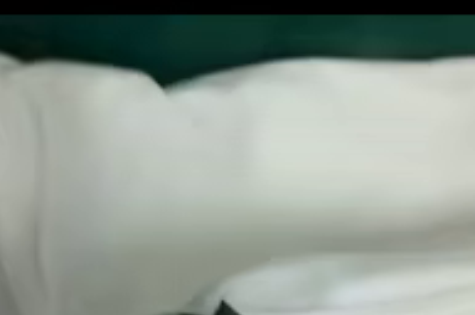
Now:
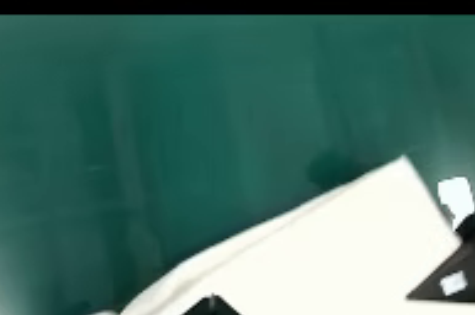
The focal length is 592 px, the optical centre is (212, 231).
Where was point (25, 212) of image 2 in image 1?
out of view
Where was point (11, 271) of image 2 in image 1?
out of view
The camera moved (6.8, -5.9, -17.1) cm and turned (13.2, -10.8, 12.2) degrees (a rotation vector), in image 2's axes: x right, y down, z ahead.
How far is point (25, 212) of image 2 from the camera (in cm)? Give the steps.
Match in image 1: out of view, so can't triangulate
Depth ≈ 45.9 cm
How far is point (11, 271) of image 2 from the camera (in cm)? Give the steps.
Match in image 1: out of view, so can't triangulate
Depth ≈ 44.7 cm
